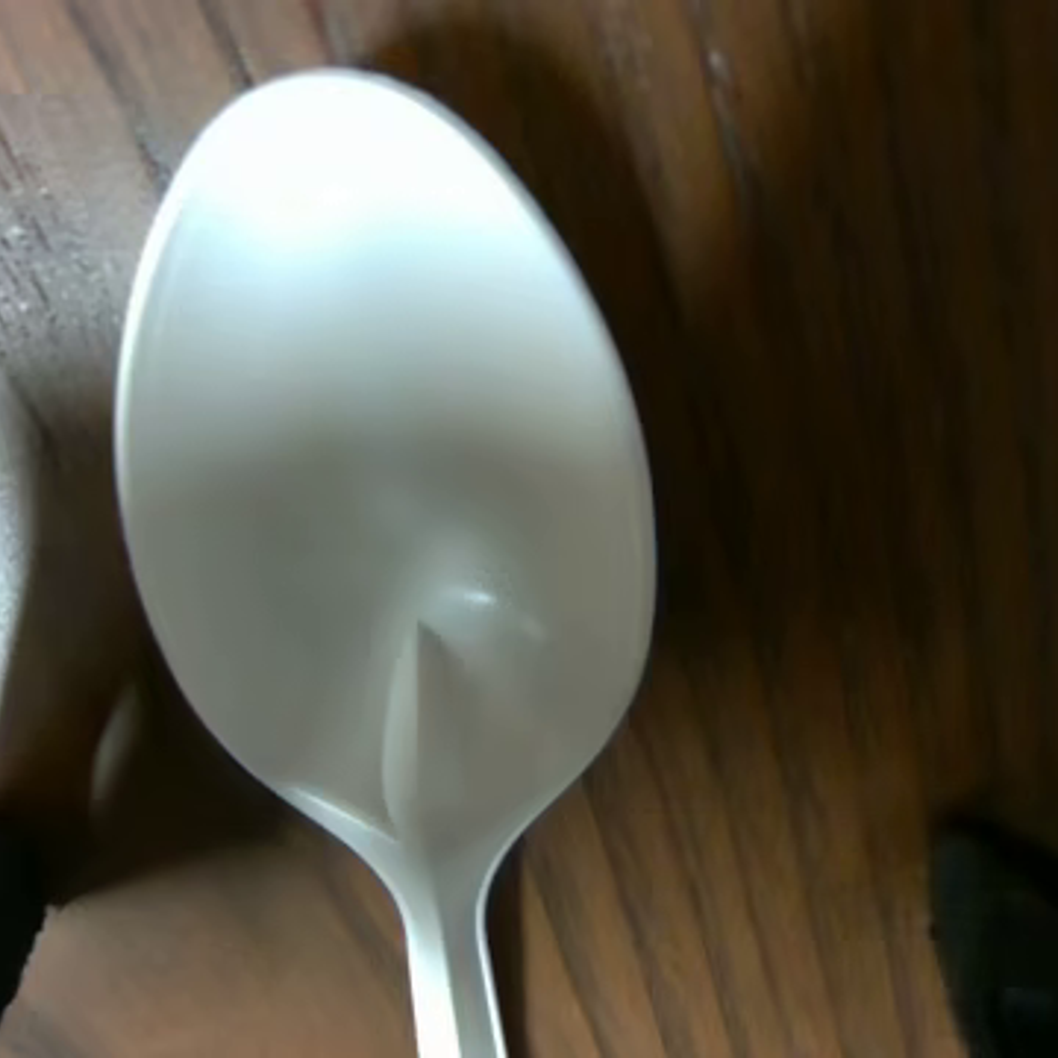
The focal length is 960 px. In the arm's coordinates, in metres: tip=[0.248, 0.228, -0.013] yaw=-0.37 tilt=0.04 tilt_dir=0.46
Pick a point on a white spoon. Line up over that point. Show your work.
White spoon: at (389, 501)
Spot straight below the gripper: (462, 868)
Error right in the picture ≈ -0.006 m
Error up in the picture ≈ 0.042 m
Picture right, in the arm's axes = (cos(yaw), sin(yaw)) = (cos(-0.37), sin(-0.37)) = (0.932, -0.362)
Picture up, in the arm's axes = (-sin(yaw), cos(yaw)) = (0.362, 0.932)
Move = error right · picture right + error up · picture up = -0.006 · (0.932, -0.362) + 0.042 · (0.362, 0.932) = (0.010, 0.041) m
Goal = tip + move = (0.248, 0.228) + (0.010, 0.041) = (0.258, 0.269) m
Distance to move = √(0.010² + 0.041²) = 0.042 m
Lined up before the move (within 0.02 m)? 0.042 ≥ 0.02, so no
